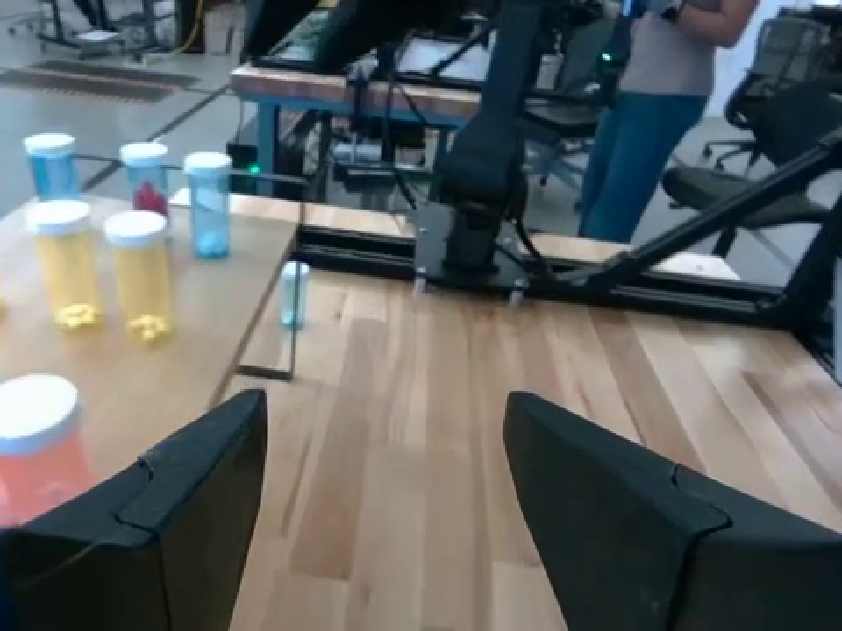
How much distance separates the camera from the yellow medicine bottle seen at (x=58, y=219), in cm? 25.7 centimetres
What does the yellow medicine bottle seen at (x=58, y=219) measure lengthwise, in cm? 6.4 centimetres
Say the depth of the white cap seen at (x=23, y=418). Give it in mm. 155 millimetres
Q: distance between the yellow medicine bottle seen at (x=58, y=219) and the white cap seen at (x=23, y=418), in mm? 133 millimetres
